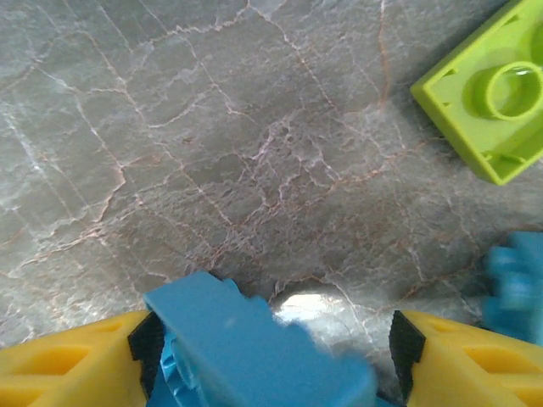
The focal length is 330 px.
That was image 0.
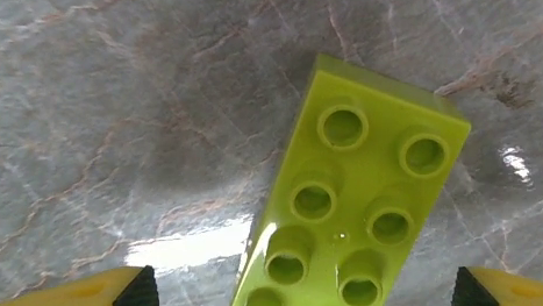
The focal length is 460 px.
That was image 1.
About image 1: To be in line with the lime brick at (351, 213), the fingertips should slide 1cm right.
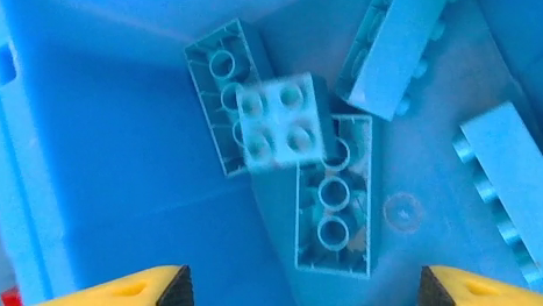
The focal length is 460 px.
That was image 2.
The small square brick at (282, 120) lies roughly 8cm from the fingertips.
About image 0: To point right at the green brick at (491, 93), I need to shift 5cm right and 6cm up.
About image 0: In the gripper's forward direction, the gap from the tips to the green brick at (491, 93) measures 1cm.
